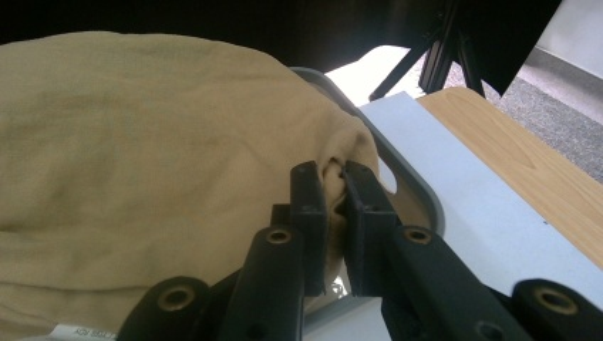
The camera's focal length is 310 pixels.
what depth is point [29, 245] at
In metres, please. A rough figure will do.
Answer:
0.13
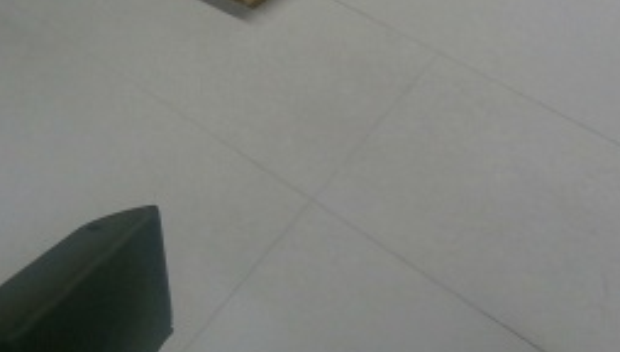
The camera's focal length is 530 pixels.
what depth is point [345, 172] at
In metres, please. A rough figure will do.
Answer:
0.21
